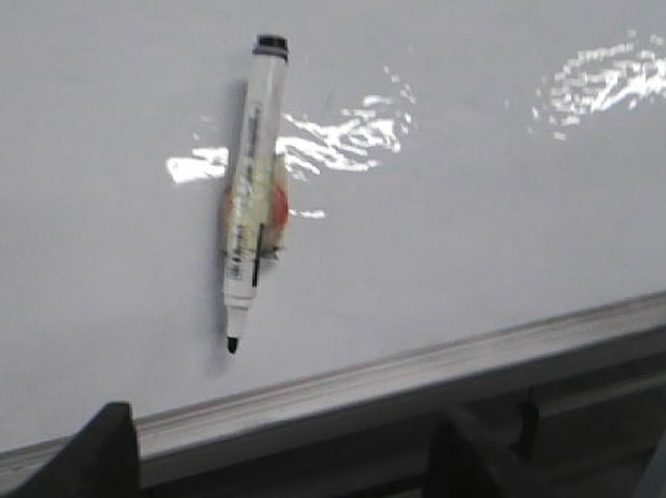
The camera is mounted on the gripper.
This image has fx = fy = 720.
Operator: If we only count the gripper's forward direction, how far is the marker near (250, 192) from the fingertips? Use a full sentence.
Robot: Measured along the approach axis, the fingertips are short of the marker near (250, 192) by 192 mm.
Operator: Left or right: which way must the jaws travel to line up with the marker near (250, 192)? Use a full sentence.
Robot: With respect to the fingers, the marker near (250, 192) is located on the left.
